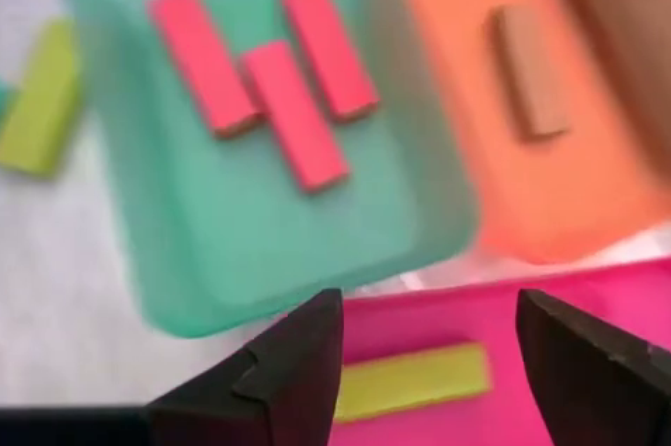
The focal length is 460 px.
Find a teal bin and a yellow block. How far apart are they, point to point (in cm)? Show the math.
Teal bin: pixel (240, 241), depth ≈ 22.9 cm
Yellow block: pixel (421, 379), depth ≈ 20.9 cm
Gap in the image plane ≈ 10.9 cm
Depth gap = 22.9 - 20.9 = 2.0 cm
Straight-line distance = sqrt(gap in the image plane^2 + depth gap^2) = sqrt(10.9^2 + 2.0^2) = 11.1 cm
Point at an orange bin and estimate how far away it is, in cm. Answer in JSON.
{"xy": [574, 188], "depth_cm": 25.5}
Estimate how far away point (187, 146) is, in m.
0.232
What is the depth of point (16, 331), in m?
0.212
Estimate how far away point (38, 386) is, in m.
0.210
